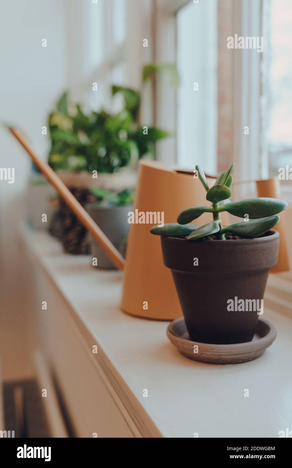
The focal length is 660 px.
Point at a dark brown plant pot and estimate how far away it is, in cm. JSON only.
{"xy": [221, 283], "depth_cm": 60.3}
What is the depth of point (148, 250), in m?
0.738
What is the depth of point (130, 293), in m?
0.758
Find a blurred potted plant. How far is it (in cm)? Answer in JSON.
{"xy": [99, 152], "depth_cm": 120.5}
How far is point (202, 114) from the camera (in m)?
1.137
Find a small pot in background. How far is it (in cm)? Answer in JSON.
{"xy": [110, 230], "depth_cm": 101.3}
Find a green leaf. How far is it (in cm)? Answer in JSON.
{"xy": [255, 207], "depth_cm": 58.7}
